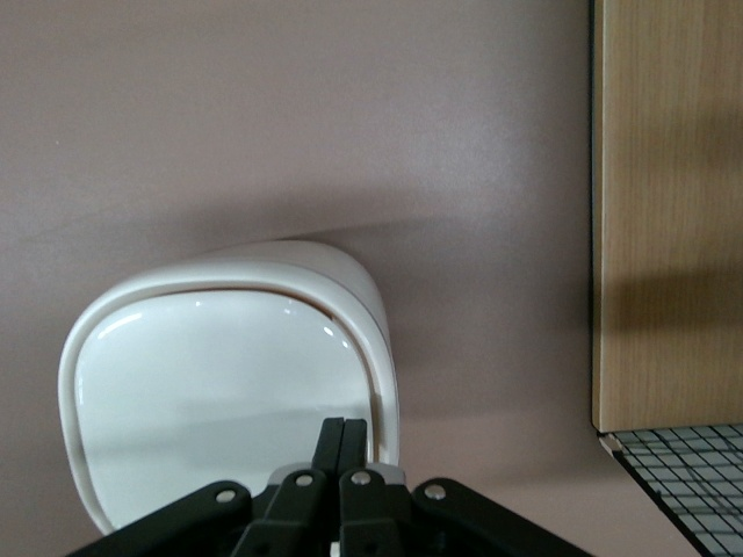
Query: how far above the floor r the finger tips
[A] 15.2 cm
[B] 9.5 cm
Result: A
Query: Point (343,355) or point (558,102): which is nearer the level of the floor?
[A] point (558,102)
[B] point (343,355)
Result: A
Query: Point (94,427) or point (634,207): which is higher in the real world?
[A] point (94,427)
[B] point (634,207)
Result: A
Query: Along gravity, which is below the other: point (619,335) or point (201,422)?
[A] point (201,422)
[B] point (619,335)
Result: B
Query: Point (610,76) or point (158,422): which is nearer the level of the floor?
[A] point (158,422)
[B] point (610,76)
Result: B
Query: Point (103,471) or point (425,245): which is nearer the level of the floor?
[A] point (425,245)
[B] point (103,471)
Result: A
